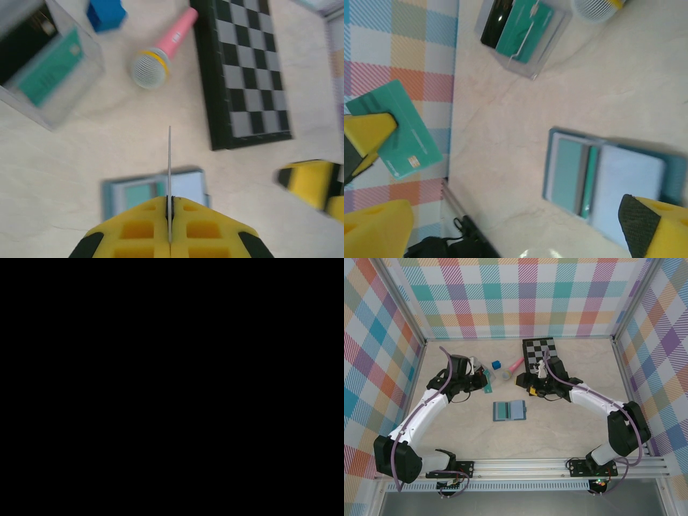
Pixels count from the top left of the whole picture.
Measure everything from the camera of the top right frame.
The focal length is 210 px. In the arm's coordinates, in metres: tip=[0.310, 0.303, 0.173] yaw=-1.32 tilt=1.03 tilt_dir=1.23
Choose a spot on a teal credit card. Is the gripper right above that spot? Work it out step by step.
Teal credit card: pixel (404, 135)
Going straight down, the gripper lands at: (657, 173)
Error right in the image: about -0.144 m
Error up in the image: about 0.036 m
Image right, in the arm's axes = (cos(yaw), sin(yaw)) = (cos(-1.32), sin(-1.32)) = (0.248, -0.969)
Image up, in the arm's axes = (-sin(yaw), cos(yaw)) = (0.969, 0.248)
Move = error right * image right + error up * image up = -0.144 * (0.248, -0.969) + 0.036 * (0.969, 0.248) = (-0.001, 0.148) m
Goal = tip + move = (0.310, 0.303) + (-0.001, 0.148) = (0.309, 0.451) m
Distance to move = sqrt((-0.001)^2 + 0.148^2) = 0.148 m
Lined up (within 0.02 m)? 0.148 >= 0.02, so no
